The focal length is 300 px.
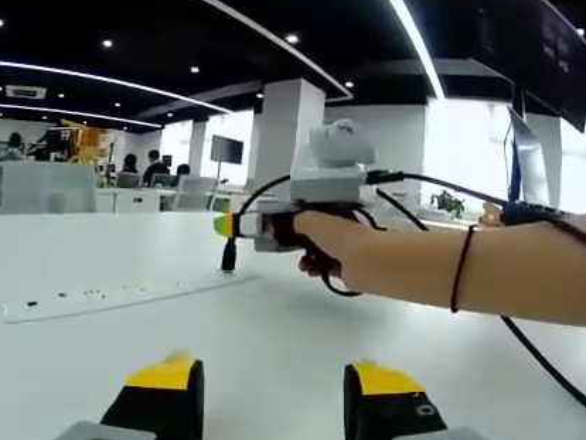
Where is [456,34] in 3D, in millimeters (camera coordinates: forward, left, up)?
(2445, -1842, 2004)

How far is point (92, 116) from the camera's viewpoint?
188.04 inches

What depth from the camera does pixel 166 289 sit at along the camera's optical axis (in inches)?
10.82

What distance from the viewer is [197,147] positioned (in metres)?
5.45

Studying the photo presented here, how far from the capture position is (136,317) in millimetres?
205

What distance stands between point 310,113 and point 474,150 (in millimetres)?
2527

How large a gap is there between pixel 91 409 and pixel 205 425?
0.06 metres

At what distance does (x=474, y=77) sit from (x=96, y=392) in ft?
15.44

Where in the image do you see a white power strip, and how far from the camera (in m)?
(125, 293), 0.242 m

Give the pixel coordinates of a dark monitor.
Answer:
(528,34)

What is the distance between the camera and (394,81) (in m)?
4.22

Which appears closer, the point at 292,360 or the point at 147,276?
the point at 292,360

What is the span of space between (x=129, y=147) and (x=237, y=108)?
2.35m

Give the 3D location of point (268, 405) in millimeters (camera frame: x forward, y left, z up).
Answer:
(135, 11, -97)

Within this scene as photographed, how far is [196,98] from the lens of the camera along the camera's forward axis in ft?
16.89

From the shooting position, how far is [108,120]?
4.97 metres

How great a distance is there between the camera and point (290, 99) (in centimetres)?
413.5

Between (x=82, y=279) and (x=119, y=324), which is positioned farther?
(x=82, y=279)

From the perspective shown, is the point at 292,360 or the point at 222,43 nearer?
the point at 292,360
